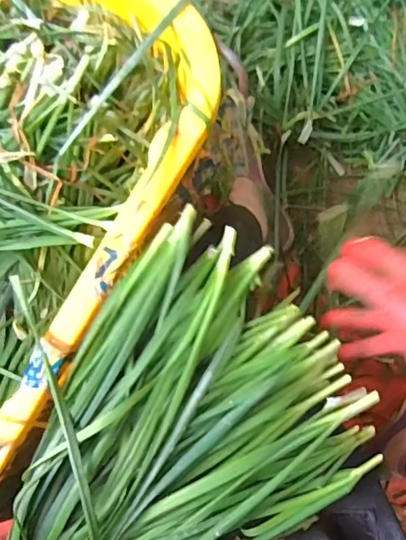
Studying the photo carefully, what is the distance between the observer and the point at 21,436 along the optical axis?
406mm

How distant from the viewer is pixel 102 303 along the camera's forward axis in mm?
421

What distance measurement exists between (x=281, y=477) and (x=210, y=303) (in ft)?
0.48

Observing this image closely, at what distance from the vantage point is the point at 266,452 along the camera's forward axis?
1.176 ft

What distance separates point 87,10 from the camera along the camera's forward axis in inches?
20.68

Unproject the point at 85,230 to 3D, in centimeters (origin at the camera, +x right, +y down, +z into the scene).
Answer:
(-11.5, -2.8, 53.3)

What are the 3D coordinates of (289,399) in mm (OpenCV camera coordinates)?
(72, 108, 380)

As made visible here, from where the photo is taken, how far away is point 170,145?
0.45 meters

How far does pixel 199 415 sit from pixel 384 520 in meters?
0.26

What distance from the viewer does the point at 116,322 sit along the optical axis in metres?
0.40

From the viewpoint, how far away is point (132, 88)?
57.0 cm

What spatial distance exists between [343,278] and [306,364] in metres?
0.08

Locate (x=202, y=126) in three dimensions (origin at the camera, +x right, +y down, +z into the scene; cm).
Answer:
(0.3, -10.7, 45.6)

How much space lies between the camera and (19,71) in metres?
0.51

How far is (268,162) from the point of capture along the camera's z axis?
31.46 inches

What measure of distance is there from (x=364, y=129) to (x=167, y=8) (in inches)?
17.38
